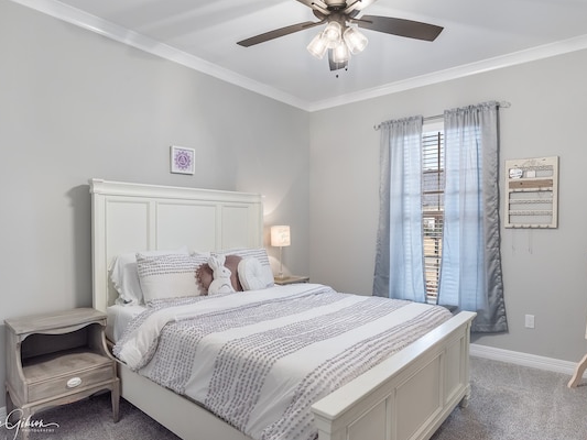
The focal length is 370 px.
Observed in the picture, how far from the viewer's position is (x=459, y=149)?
3.56 m

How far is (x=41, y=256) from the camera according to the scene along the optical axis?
2.56 m

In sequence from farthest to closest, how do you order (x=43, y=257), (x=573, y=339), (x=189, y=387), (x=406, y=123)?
(x=406, y=123) → (x=573, y=339) → (x=43, y=257) → (x=189, y=387)

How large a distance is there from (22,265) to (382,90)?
3650 millimetres

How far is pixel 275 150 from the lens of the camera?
4.33 metres

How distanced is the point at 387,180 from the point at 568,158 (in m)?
1.61

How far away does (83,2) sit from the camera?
2.59 m

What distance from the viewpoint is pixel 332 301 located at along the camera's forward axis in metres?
2.70

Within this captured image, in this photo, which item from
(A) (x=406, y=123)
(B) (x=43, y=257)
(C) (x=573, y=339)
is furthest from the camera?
(A) (x=406, y=123)

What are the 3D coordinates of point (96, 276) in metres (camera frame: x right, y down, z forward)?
(-1.41, 0.41, 2.70)

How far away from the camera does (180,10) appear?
2655 millimetres

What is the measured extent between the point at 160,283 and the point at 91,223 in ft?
2.24

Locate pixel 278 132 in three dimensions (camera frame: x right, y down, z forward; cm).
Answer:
(-18, -103, 435)

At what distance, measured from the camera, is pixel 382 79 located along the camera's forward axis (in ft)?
12.8

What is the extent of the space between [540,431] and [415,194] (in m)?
2.25

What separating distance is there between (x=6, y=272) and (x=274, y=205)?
2557mm

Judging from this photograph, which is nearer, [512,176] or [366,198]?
[512,176]

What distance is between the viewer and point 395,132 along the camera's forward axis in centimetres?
398

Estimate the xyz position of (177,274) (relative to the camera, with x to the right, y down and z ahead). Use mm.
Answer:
(-842, 398, 2742)

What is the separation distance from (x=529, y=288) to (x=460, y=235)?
0.72 m

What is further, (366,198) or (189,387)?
(366,198)

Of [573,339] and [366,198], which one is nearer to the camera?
[573,339]

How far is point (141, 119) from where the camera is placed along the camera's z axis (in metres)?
3.11
